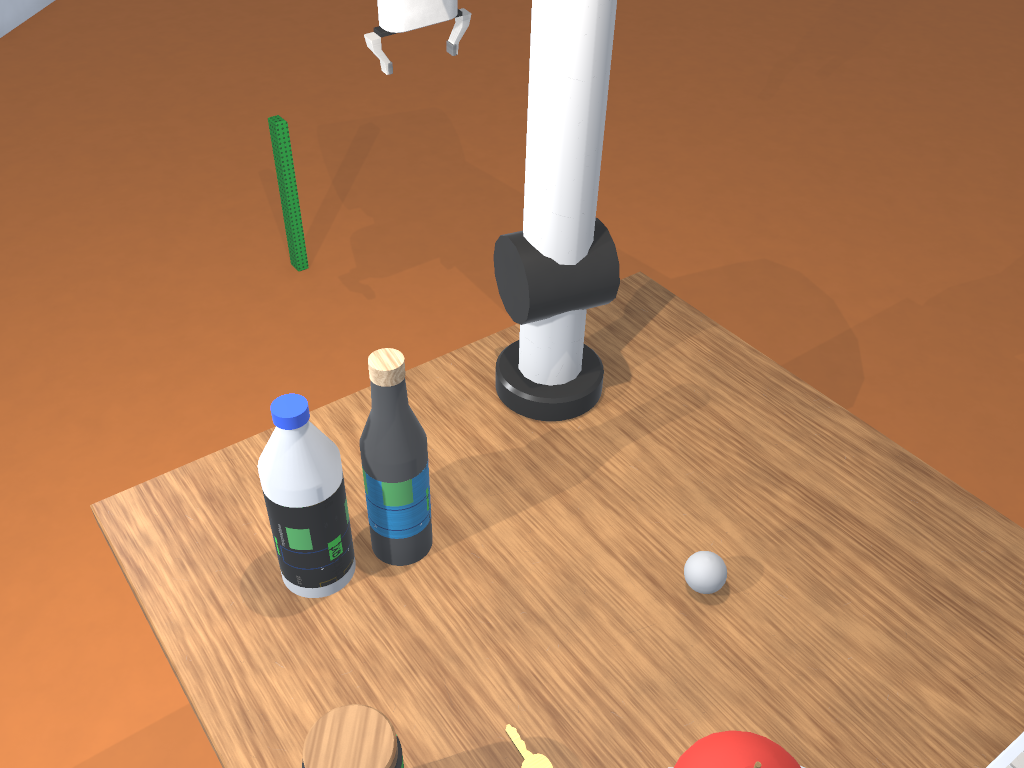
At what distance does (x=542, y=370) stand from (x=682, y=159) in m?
2.12

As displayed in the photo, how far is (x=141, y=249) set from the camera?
2.49 m

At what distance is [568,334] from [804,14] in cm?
364.8

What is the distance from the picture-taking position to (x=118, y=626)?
1.58 meters

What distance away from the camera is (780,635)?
0.83 m

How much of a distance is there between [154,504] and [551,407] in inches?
16.92

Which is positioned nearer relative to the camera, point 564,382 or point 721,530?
point 721,530

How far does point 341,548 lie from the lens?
2.735 ft

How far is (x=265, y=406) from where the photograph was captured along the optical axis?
6.610 feet

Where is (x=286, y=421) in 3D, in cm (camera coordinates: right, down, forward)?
(-18.1, 3.0, 73.8)

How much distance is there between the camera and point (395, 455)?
79.4 centimetres

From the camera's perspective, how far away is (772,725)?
2.513 feet

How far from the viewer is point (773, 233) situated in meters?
2.62

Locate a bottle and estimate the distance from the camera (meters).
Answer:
(395, 466), 0.798 meters

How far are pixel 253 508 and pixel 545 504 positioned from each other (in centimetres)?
29.9

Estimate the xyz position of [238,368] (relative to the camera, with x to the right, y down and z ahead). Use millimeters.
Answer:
(-629, -36, 2112)

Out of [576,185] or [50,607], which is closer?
[576,185]

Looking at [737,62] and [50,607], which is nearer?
[50,607]
